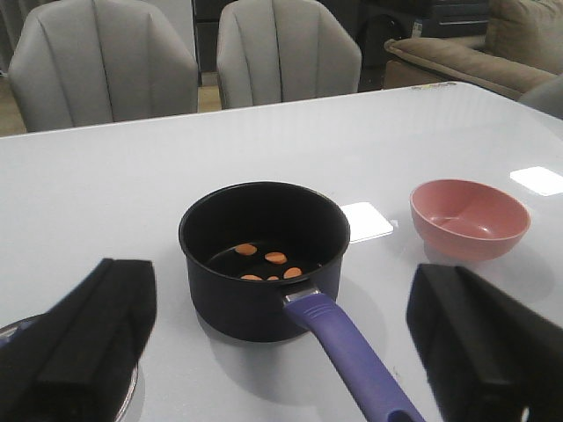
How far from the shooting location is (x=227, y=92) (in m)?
1.255

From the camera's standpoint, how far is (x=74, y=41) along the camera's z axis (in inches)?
45.65

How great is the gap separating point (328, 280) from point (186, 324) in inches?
5.92

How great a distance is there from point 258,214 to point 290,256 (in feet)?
0.205

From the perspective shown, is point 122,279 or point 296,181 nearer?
point 122,279

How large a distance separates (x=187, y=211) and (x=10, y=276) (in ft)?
0.721

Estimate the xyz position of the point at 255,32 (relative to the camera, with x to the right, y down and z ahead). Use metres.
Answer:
(-0.082, -0.486, 1.320)

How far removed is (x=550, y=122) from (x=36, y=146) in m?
1.012

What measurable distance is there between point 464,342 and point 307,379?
0.333 meters

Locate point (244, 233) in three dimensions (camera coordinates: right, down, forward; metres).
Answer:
(-0.046, 0.051, 0.521)

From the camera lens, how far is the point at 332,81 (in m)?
1.398

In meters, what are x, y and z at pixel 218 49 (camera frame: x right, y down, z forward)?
(-0.183, -0.407, 1.241)

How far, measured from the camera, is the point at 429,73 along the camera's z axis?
1706 mm

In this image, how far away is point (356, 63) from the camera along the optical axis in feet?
4.468

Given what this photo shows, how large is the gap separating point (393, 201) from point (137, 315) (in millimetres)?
578

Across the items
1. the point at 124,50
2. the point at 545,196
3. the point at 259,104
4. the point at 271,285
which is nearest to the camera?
the point at 271,285

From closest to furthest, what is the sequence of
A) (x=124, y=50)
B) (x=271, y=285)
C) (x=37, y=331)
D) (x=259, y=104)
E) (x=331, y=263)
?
1. (x=37, y=331)
2. (x=271, y=285)
3. (x=331, y=263)
4. (x=124, y=50)
5. (x=259, y=104)

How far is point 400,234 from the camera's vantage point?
0.565m

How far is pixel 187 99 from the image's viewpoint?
4.092 ft

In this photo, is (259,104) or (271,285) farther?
(259,104)

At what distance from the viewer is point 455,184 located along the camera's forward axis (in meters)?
0.564

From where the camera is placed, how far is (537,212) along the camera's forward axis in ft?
2.040

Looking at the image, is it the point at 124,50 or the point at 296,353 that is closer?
the point at 296,353
